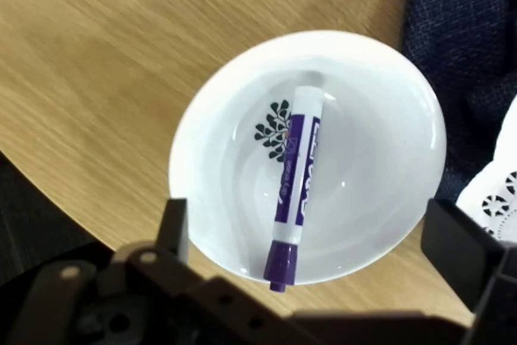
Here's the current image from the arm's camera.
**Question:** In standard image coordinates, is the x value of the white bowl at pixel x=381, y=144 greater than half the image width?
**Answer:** yes

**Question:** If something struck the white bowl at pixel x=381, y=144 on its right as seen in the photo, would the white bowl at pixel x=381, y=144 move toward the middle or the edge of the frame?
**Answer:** the middle

